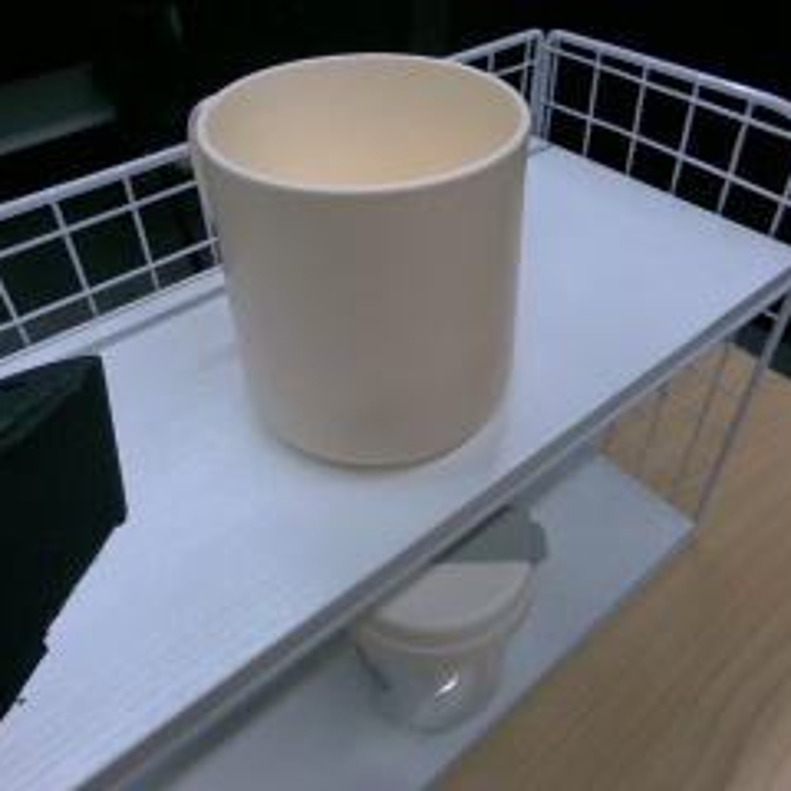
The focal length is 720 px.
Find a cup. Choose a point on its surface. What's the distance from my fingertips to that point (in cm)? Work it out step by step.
Where the fingertips would meet: pixel (487, 436), depth ~ 11.2 cm
Cup: pixel (360, 149), depth ~ 21.8 cm
Ahead = object depth - fingertip depth = 21.8 - 11.2 = 10.6 cm
Right of the fingertips ~ -2.8 cm
Down from the fingertips ~ -8.1 cm
Distance = sqrt(ahead**2 + right**2 + down**2) = sqrt(10.6**2 + (-2.8)**2 + (-8.1)**2) = 13.6 cm
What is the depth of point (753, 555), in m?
0.421
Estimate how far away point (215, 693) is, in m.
0.163
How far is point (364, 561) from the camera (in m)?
0.184
